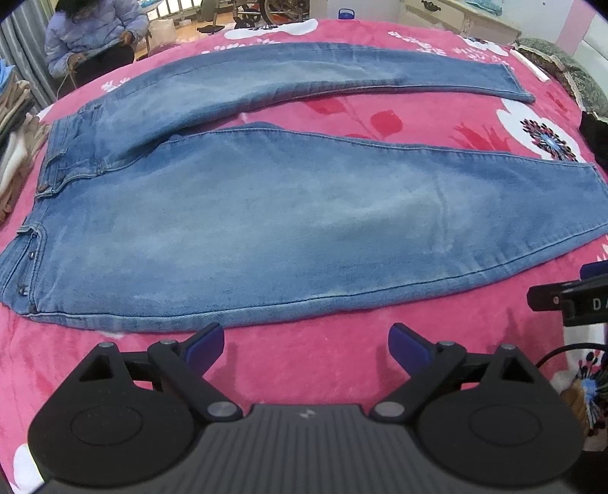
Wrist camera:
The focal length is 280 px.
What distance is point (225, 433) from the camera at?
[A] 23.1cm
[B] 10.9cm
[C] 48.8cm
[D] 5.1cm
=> D
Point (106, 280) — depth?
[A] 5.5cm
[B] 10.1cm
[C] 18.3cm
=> C
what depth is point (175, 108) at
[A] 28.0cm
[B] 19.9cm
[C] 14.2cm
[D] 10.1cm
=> A
